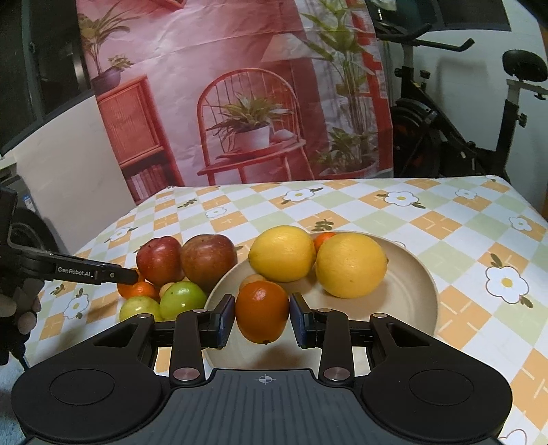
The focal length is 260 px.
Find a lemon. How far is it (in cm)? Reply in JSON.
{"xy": [282, 254], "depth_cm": 22.8}
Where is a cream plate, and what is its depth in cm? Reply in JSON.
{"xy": [406, 294], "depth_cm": 18.9}
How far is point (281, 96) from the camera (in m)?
0.908
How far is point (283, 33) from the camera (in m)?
0.777
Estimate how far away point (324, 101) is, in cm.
96.7
